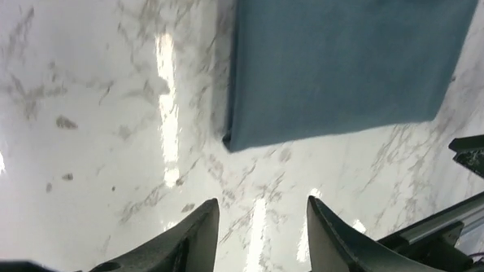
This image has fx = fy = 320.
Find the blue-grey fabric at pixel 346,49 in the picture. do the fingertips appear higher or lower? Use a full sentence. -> In the picture, the fingertips appear lower than the blue-grey fabric at pixel 346,49.
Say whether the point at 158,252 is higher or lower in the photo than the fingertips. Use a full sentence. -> In the photo, the point at 158,252 appears lower than the fingertips.
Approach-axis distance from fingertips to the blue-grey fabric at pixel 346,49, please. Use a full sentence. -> Ignoring sideways offset, the blue-grey fabric at pixel 346,49 is ahead of the fingertips along the gripper's axis by 15.1 cm.
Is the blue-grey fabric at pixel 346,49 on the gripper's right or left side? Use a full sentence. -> Relative to the gripper, the blue-grey fabric at pixel 346,49 is on the right.
